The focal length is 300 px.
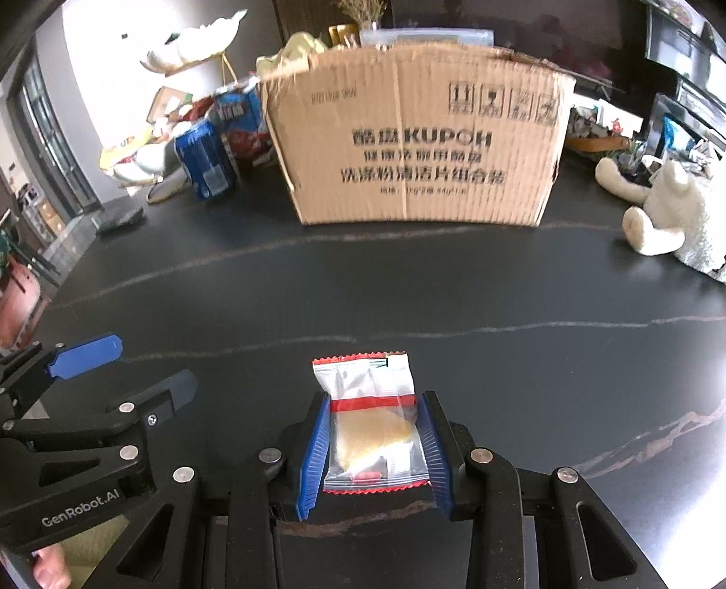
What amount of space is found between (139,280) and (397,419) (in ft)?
1.140

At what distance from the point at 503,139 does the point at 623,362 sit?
0.618 ft

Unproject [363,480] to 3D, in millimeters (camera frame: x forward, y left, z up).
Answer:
(100, 0, -73)

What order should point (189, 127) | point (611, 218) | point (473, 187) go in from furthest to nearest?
point (189, 127)
point (611, 218)
point (473, 187)

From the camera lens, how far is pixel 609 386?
0.144 meters

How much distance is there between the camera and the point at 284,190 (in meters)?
0.341

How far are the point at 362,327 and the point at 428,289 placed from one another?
57 millimetres

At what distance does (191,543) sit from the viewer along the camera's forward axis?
4.0 centimetres

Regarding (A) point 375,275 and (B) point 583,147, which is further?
(B) point 583,147

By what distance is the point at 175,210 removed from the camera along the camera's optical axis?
0.382m

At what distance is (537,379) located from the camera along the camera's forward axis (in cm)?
16.0

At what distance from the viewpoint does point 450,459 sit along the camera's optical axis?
0.071 metres

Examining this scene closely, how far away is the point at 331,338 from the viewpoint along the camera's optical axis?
0.666 feet

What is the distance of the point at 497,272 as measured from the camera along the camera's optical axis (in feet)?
0.717

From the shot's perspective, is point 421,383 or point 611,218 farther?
point 611,218

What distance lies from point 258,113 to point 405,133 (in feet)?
0.832

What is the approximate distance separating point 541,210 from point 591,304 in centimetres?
9.6

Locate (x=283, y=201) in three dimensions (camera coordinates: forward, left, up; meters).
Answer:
(0.324, 0.091, 0.108)

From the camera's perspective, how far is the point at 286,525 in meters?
0.128

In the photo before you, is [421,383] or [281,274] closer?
[421,383]

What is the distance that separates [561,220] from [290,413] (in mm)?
303

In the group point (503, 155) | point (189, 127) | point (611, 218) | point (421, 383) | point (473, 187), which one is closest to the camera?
point (421, 383)

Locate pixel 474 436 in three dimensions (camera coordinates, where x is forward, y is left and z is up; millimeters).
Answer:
(147, -64, -81)
